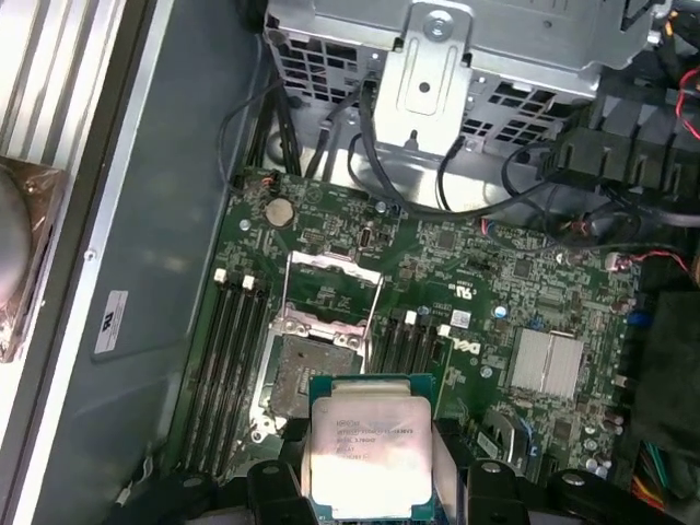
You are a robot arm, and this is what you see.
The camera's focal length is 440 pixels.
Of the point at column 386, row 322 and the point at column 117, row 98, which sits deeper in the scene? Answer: My answer is the point at column 386, row 322.
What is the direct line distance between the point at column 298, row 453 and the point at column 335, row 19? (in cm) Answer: Somewhere around 22.9cm.
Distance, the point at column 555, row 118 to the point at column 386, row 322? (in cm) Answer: It comes to 17.4cm.
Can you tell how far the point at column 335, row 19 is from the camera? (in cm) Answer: I'd say 24.5cm.
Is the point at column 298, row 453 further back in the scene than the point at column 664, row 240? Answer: No
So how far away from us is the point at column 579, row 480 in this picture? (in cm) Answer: It's 10.5cm away.
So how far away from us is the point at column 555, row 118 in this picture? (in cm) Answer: It's roughly 27.4cm from the lens.
